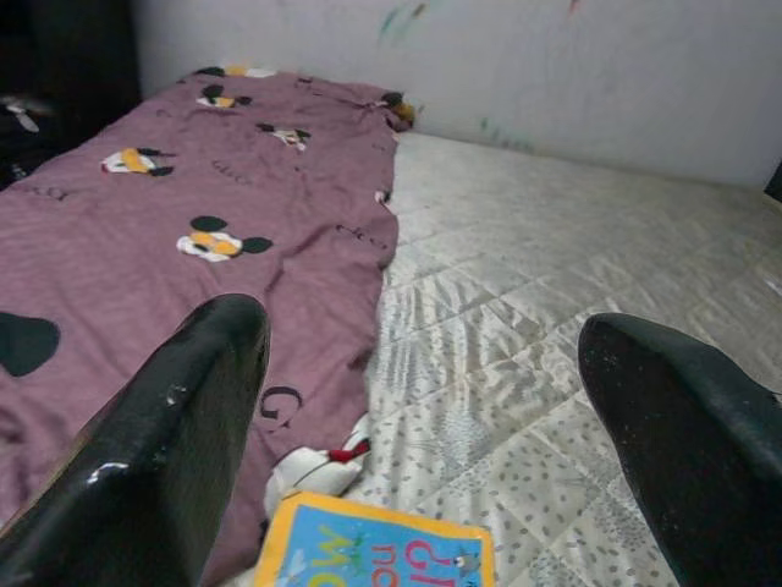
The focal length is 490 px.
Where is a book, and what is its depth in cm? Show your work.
Position in the image: (379, 558)
Edges: (268, 539), (490, 539)
Apparent size = 490 - 268 = 222 px
Physical size ≈ 18.9 cm
Depth = focal length · physical size / apparent size = 490 · 18.9 / 222 = 41.7 cm
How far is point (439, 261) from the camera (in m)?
0.83
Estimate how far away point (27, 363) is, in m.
0.49
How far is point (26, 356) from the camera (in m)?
0.50
